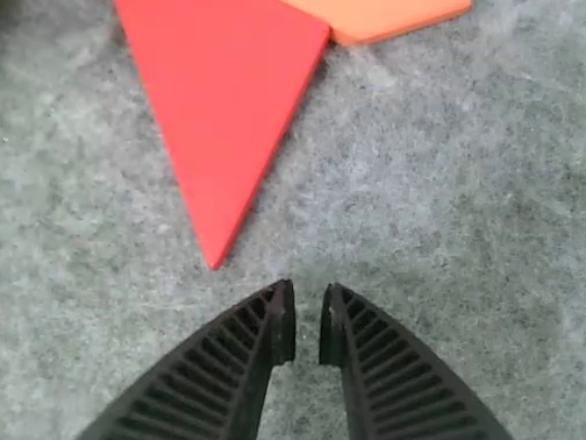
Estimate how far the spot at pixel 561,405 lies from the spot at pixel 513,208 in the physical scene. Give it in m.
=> About 0.055 meters.
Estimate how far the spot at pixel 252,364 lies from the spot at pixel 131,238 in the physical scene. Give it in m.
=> About 0.054 meters.
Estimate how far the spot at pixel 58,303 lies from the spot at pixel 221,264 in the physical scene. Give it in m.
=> About 0.040 meters.
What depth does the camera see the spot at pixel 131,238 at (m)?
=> About 0.137 meters.
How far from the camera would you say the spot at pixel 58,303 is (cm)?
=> About 13.5 centimeters.
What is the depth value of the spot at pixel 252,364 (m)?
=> About 0.101 meters.
